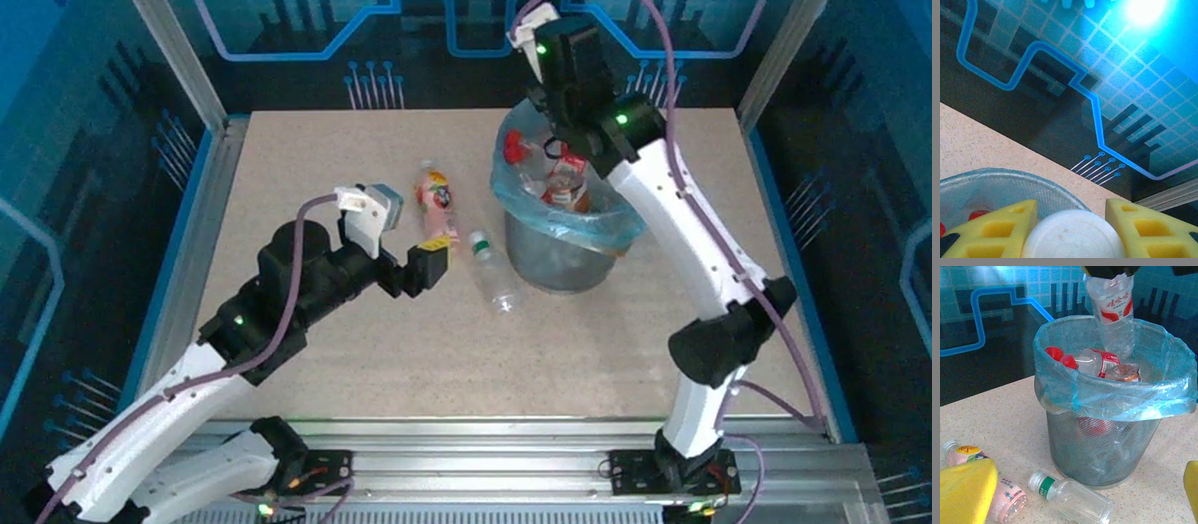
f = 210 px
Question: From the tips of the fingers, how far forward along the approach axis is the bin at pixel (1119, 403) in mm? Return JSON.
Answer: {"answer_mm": 154}

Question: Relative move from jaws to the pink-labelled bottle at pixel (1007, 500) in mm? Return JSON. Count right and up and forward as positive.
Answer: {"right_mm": -136, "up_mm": -240, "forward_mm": 158}

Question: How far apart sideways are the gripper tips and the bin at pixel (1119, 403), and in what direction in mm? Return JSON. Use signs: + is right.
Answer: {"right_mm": 35}

